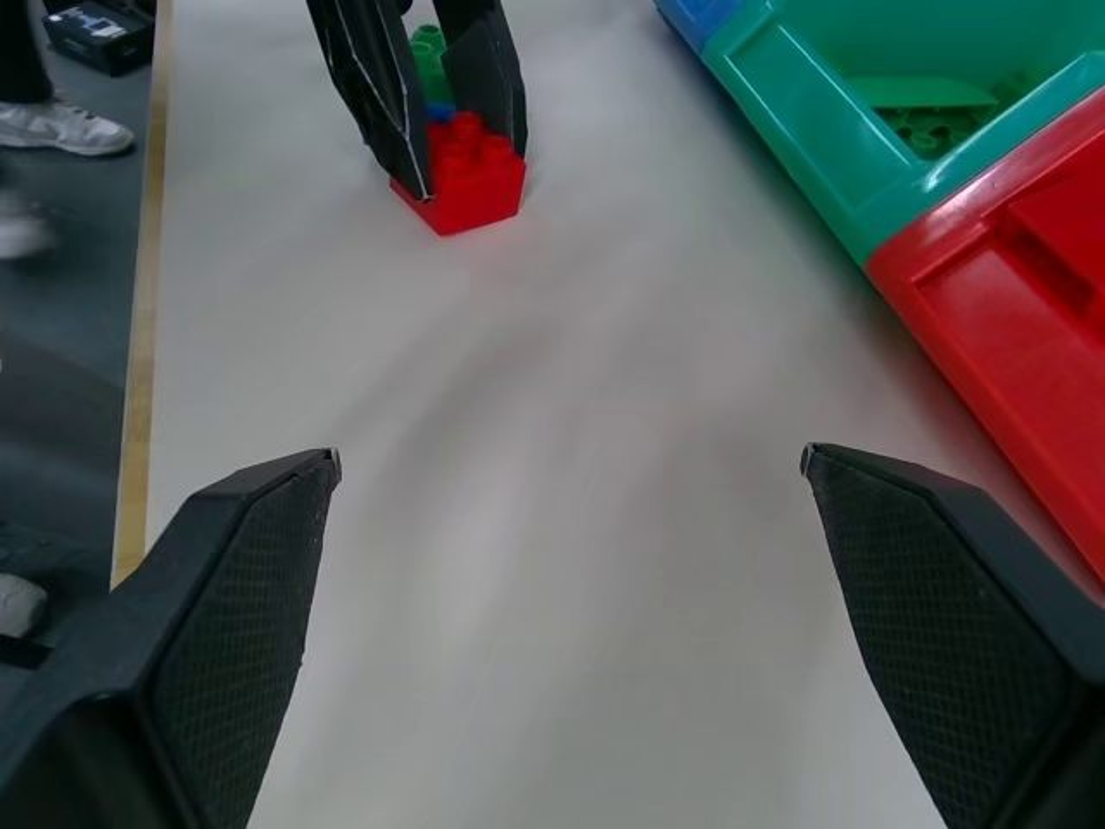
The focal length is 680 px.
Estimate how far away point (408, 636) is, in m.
0.14
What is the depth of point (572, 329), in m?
0.20
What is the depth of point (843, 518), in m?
0.09
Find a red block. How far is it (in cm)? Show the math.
Location: (477, 173)
Opposite edges: (425, 220), (503, 137)
Size in the image = √((503 - 425)² + (220 - 137)²) = 114 px
Physical size ≈ 3.7 cm
Distance from the camera = focal length · physical size / size in the image = 680 · 3.7 / 114 = 22.1 cm
